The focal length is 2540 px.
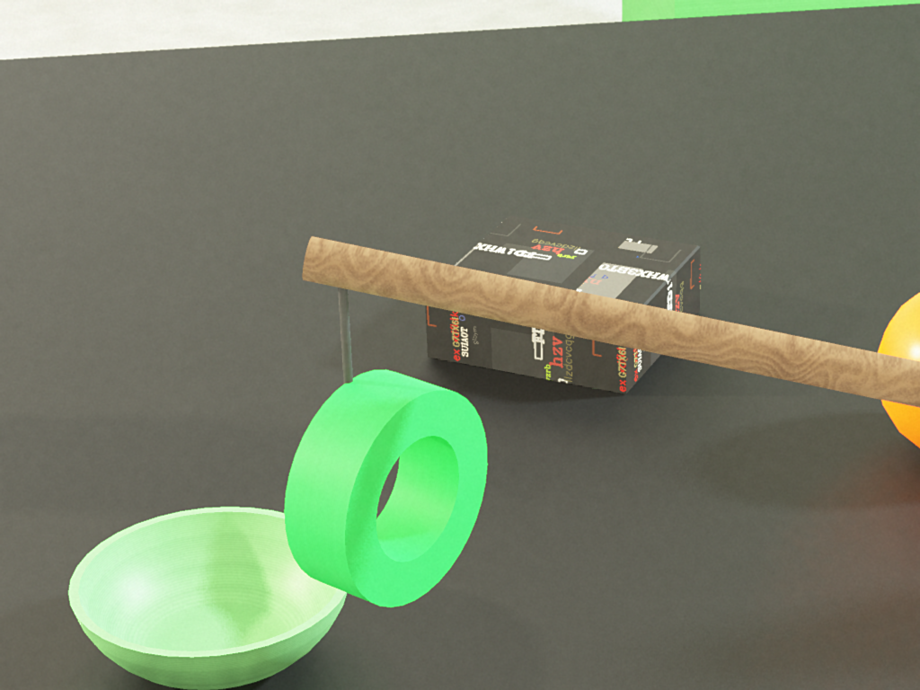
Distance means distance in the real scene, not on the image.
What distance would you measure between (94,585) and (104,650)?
0.038 meters

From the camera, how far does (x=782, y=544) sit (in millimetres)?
846

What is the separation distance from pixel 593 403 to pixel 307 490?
0.349 meters

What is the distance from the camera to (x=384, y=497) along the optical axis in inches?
34.76

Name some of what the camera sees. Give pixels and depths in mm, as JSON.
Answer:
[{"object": "bowl", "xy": [202, 598], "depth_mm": 818}, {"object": "box", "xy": [572, 269], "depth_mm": 977}]

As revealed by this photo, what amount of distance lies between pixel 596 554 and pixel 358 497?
0.848ft

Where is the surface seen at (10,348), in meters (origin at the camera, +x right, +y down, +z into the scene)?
(-0.177, 0.001, 0.998)

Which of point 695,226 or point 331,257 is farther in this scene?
point 695,226

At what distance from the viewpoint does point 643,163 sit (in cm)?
114.4

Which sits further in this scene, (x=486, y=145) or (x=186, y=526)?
(x=486, y=145)

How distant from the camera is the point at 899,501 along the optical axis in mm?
868

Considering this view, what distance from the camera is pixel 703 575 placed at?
0.830 m

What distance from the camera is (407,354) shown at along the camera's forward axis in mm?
981

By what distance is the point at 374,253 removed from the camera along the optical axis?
1.957 feet

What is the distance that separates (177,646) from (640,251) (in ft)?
0.928

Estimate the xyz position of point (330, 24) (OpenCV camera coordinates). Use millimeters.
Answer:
(-166, -411, 3254)

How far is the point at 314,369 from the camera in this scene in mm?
972

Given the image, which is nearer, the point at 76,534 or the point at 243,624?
the point at 243,624
